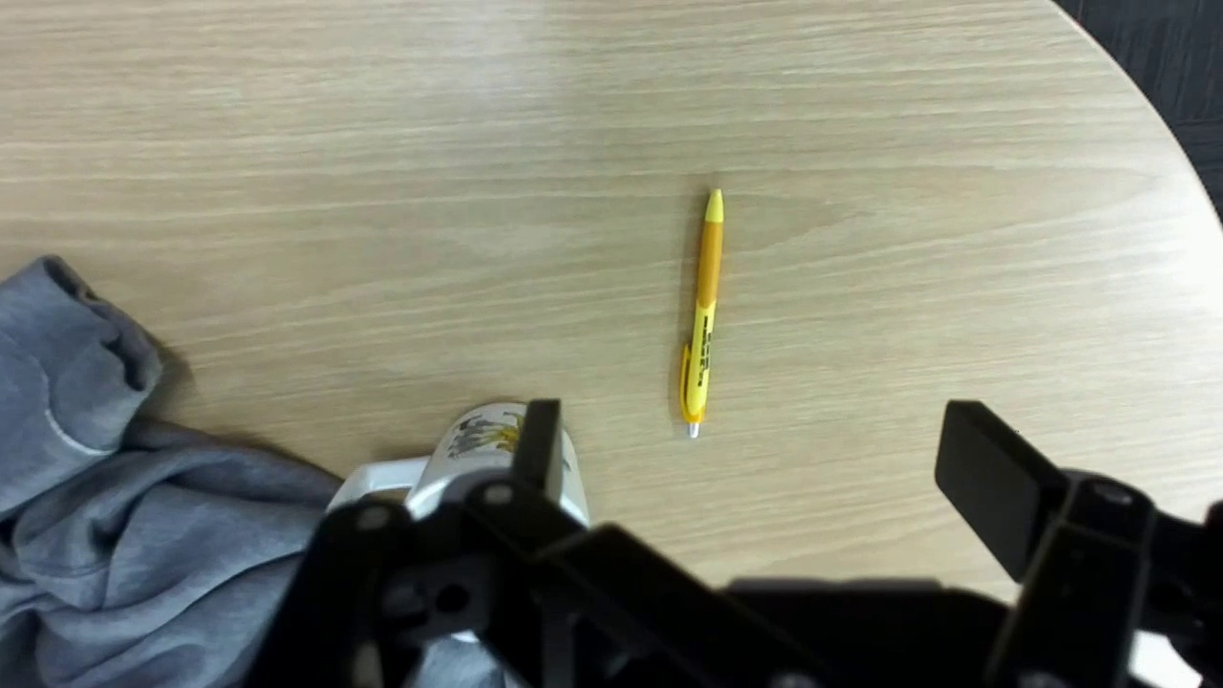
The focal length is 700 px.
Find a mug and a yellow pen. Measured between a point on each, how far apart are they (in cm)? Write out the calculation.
Mug: pixel (487, 431), depth ≈ 33.9 cm
Yellow pen: pixel (706, 310), depth ≈ 36.1 cm
Difference across the image ≈ 12.4 cm
Depth difference = 36.1 - 33.9 = 2.2 cm
Distance = √(difference across the image² + depth difference²) = √(12.4² + 2.2²) = 12.6 cm
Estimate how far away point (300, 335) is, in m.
0.362
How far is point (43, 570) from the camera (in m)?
0.335
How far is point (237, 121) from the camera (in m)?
0.321
